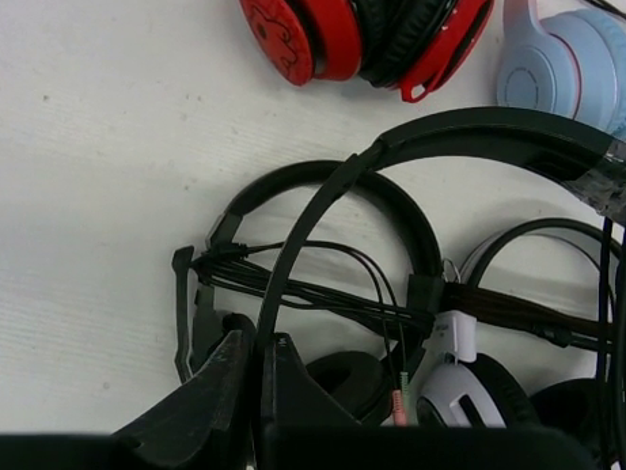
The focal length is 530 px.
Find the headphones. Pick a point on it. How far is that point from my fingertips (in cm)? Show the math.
Where the fingertips would meet: at (258, 342), depth: about 14.9 cm
Headphones: at (325, 18), depth: about 27.5 cm
Forward = object depth - fingertip depth = 27.5 - 14.9 = 12.6 cm
Right of the fingertips: about 3.0 cm
Down from the fingertips: about -15.5 cm
Distance = sqrt(forward^2 + right^2 + down^2) = sqrt(12.6^2 + 3.0^2 + (-15.5)^2) = 20.2 cm
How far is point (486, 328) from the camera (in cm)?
40.4
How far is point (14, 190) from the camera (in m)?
0.33
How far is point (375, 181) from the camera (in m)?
0.34
